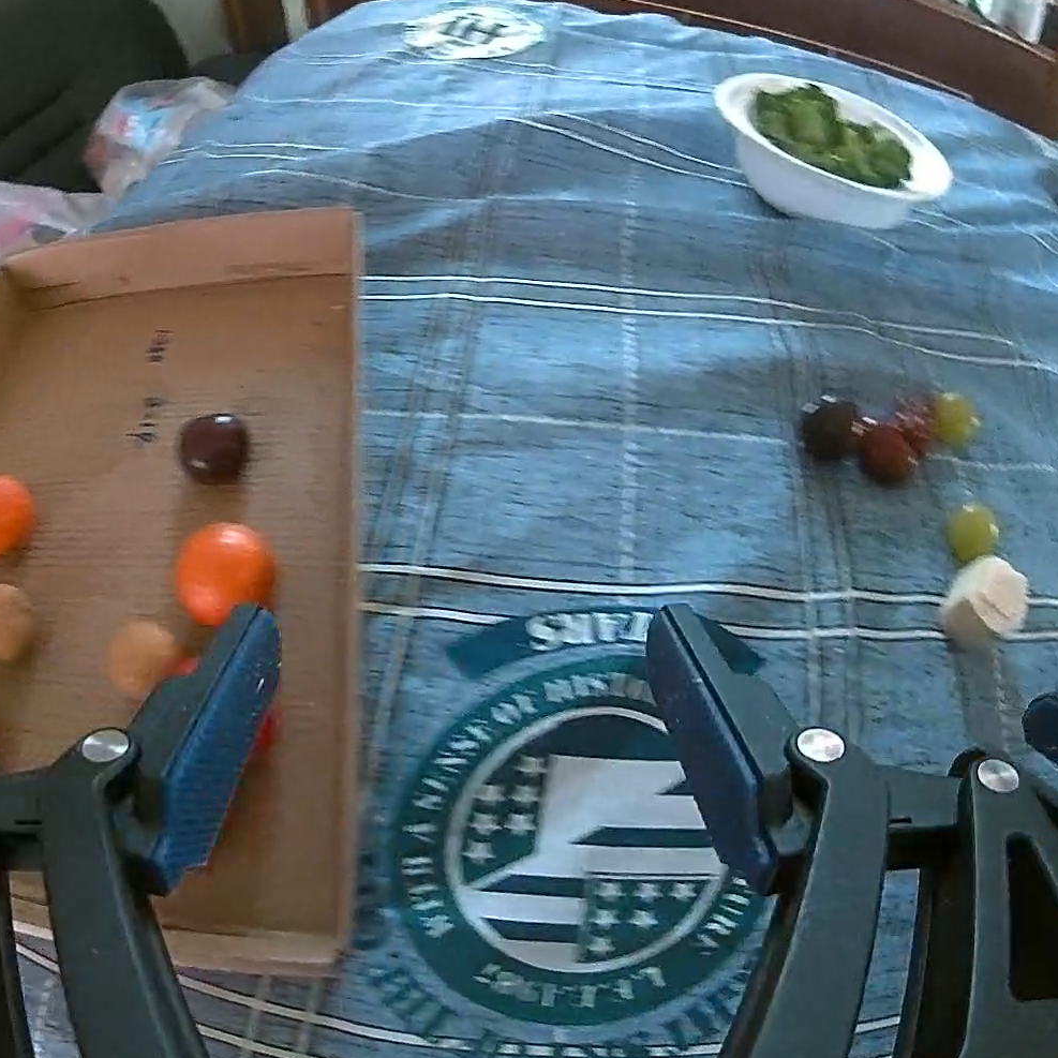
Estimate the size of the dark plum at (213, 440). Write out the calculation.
True size ~ 2.6 cm
Edges: (213, 414), (213, 485)
Apparent size = 485 - 414 = 71 px
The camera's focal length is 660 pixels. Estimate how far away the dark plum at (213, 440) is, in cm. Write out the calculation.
Distance = focal length * true size / apparent size = 660 * 2.6 / 71 = 24.2 cm
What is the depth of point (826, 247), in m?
0.31
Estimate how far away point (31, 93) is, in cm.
82.3
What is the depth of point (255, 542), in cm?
19.9
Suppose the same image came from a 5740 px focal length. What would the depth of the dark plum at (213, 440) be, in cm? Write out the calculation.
Distance = focal length * true size / apparent size = 5740 * 2.6 / 71 = 210.2 cm
